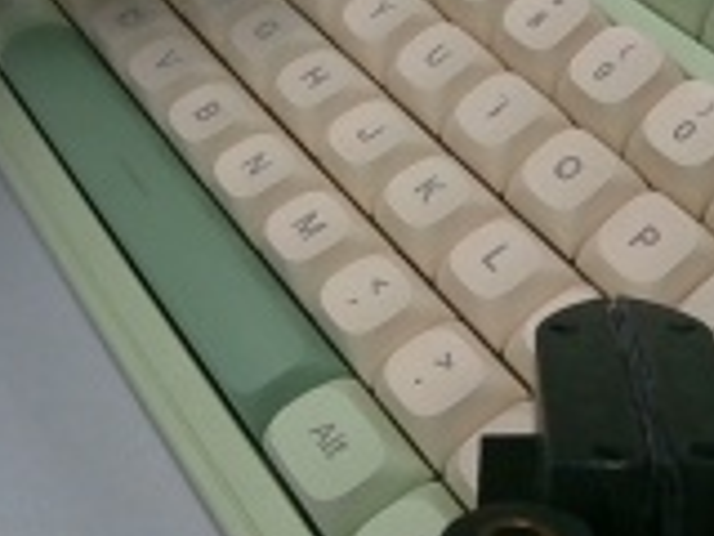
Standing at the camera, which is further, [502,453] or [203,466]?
[203,466]

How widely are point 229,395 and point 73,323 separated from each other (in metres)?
0.065

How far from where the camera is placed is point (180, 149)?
0.192 m

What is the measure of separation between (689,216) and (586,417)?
0.248 ft

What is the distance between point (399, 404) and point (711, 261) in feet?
0.169

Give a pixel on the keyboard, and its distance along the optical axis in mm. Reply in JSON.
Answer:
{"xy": [519, 113], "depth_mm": 165}

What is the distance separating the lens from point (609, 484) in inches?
2.98

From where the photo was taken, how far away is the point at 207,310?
0.168 meters

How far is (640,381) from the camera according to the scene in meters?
0.088

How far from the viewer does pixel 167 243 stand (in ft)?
0.586

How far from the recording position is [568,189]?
0.154m

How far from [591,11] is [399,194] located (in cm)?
4.7

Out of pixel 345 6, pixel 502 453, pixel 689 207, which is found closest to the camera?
pixel 502 453

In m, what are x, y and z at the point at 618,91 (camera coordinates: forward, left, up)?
(0.158, -0.044, 0.029)

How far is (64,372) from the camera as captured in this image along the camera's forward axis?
0.205 m

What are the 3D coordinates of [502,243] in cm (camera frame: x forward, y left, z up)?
(15.3, -2.3, 0.4)

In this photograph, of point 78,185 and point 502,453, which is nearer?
point 502,453

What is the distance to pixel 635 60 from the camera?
16.0 cm
